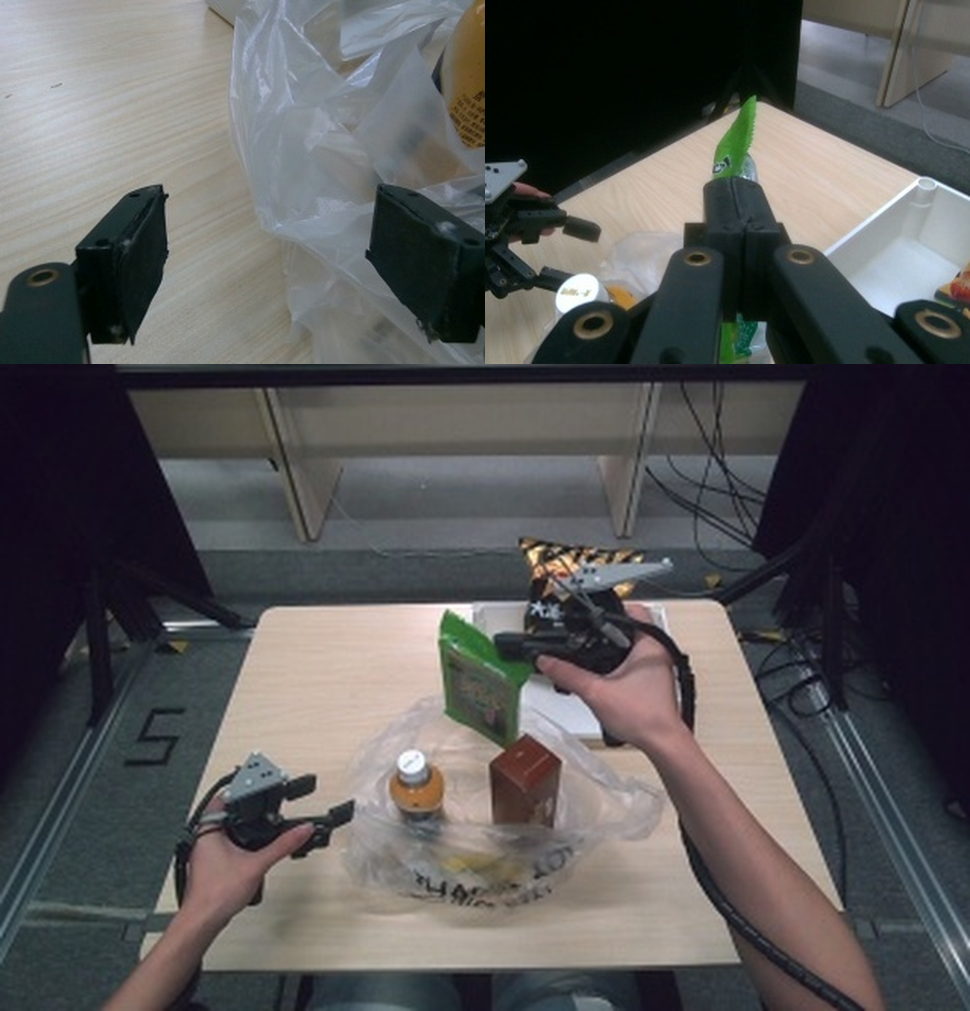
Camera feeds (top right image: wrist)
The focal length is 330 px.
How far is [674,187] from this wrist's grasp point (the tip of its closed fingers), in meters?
0.414

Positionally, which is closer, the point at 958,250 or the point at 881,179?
the point at 958,250

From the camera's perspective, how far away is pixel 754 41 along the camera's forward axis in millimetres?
1478

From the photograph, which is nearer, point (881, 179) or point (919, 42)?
point (881, 179)

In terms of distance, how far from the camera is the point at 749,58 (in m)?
1.517

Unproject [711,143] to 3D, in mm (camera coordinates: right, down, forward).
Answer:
(-30, -70, 594)

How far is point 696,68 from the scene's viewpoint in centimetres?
146.1

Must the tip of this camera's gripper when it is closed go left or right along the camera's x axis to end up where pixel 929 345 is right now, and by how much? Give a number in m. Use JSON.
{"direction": "right", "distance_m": 0.031}

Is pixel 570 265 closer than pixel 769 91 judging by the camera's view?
Yes

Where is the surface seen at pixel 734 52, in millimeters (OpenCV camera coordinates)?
(29, -598, 1524)

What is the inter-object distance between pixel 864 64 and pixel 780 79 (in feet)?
2.964

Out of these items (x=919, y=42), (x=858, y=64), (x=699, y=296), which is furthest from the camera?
(x=858, y=64)

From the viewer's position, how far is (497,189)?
27.7 centimetres

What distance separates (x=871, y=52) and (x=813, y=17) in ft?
2.127

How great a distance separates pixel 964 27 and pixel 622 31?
4.267 feet

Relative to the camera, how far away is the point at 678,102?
150.2cm

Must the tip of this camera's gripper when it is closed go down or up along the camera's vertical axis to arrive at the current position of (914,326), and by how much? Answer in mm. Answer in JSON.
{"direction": "down", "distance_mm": 17}

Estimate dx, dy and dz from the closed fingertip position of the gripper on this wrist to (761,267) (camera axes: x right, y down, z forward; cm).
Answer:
(0.9, 1.4, -3.0)

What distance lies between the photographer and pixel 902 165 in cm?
146.5

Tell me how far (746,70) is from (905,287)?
53.32 inches

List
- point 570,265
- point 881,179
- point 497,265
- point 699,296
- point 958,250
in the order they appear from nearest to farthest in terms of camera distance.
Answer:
point 699,296 < point 497,265 < point 958,250 < point 570,265 < point 881,179

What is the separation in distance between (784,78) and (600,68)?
0.804m

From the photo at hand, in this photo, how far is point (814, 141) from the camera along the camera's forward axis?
0.568 metres

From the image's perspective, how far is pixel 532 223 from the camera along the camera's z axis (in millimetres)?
327

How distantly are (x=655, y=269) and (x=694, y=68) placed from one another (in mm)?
1288

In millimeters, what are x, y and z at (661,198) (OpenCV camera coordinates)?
(-103, 25, 504)

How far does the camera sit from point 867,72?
206.7 cm
